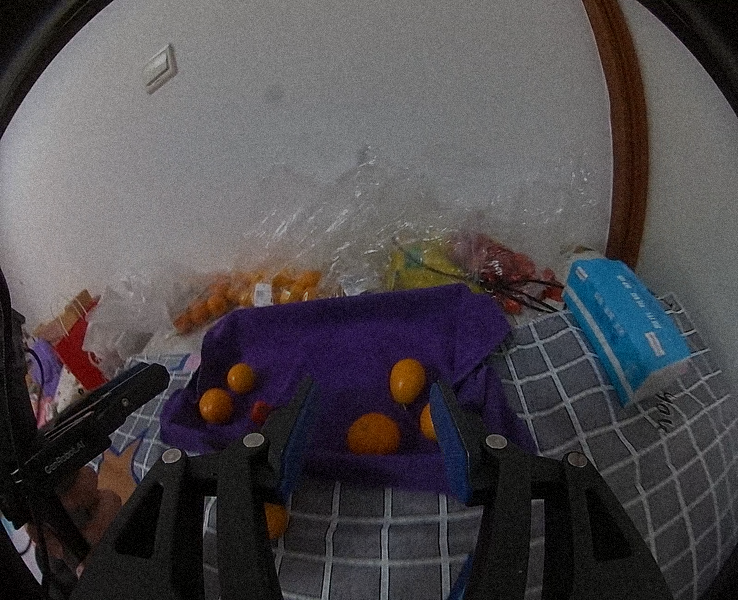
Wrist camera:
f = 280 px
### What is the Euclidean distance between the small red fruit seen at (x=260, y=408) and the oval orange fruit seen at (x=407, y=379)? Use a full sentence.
The estimated distance from the oval orange fruit seen at (x=407, y=379) to the small red fruit seen at (x=260, y=408) is 14.6 cm.

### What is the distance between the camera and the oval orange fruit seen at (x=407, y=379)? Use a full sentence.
The picture puts the oval orange fruit seen at (x=407, y=379) at a depth of 24.5 cm.

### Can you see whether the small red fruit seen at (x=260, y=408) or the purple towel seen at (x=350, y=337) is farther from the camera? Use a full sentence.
Comparing the purple towel seen at (x=350, y=337) and the small red fruit seen at (x=260, y=408), the more distant object is the purple towel.

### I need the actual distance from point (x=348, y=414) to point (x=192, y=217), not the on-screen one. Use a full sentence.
The real-world distance between point (x=348, y=414) and point (x=192, y=217) is approximately 48.6 cm.

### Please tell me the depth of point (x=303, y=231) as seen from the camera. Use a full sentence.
The distance between the lens and point (x=303, y=231) is 40.8 cm.

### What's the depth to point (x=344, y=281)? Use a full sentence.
The z-distance from the camera to point (x=344, y=281) is 38.3 cm.

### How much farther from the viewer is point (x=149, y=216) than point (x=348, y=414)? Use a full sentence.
Point (x=149, y=216) is more remote from the camera than point (x=348, y=414) by 19.7 cm.

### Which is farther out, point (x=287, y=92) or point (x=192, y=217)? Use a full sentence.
Seen from the camera, of point (x=287, y=92) and point (x=192, y=217) the further one is point (x=192, y=217).

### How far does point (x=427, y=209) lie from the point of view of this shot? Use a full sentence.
Relative to the camera, point (x=427, y=209) sits at a depth of 32.6 cm.

